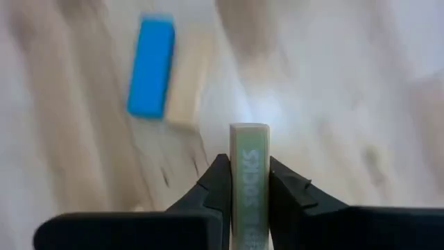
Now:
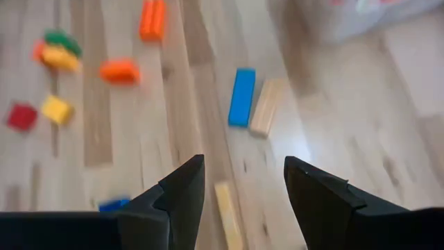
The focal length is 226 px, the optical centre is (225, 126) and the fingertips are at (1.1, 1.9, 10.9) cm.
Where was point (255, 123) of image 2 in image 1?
[174, 111]
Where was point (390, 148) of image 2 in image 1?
[372, 134]
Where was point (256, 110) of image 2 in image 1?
[174, 90]
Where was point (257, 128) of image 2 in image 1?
[178, 119]
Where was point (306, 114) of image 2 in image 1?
[251, 86]
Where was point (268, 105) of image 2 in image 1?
[191, 81]
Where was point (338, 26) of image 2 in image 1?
out of view
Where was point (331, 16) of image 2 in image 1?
out of view
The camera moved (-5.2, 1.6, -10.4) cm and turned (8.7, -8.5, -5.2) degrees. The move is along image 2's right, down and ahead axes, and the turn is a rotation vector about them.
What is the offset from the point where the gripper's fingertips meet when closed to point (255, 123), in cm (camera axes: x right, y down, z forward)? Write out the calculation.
Same point in image 1: (174, 111)
Lens distortion: small
Without the rotation = (174, 111) rotated by (-8.7, 8.5, 5.2) degrees = (208, 142)
Shift in x = 208 - 255 = -47 px
Pixels from centre = 208 - 225 = -17 px
Depth = (focal length * move right - pixels from centre * move ahead) / shift = (226 * (-5.2) - (-17) * (-10.4)) / (-47) = (-1175.2 - 176.8) / (-47) = -1352 / (-47) = 28.8 cm
Right of the camera = (x - centre x) * depth / focal length = (255 - 225) * 28.8 / 226 = 3.8 cm
Down from the camera = (y - centre y) * depth / focal length = (123 - 126) * 28.8 / 226 = -0.4 cm
Offset = (right, down, depth) - fingertips = (3.8, -0.4, 28.8) - (1.1, 1.9, 10.9) = (2.7, -2.3, 17.9) cm
Would closing now pinch that exact spot? no
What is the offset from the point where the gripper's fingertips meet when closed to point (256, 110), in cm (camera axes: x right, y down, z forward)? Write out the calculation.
Same point in image 1: (174, 90)
Lens distortion: small
Without the rotation = (174, 90) rotated by (-8.7, 8.5, 5.2) degrees = (211, 122)
Shift in x = 211 - 256 = -45 px
Pixels from centre = 211 - 225 = -14 px
Depth = (focal length * move right - pixels from centre * move ahead) / shift = (226 * (-5.2) - (-14) * (-10.4)) / (-45) = (-1175.2 - 145.6) / (-45) = -1320.8 / (-45) = 29.4 cm
Right of the camera = (x - centre x) * depth / focal length = (256 - 225) * 29.4 / 226 = 4.0 cm
Down from the camera = (y - centre y) * depth / focal length = (110 - 126) * 29.4 / 226 = -2.1 cm
Offset = (right, down, depth) - fingertips = (4.0, -2.1, 29.4) - (1.1, 1.9, 10.9) = (2.9, -4.0, 18.5) cm
Would closing now pinch that exact spot? no
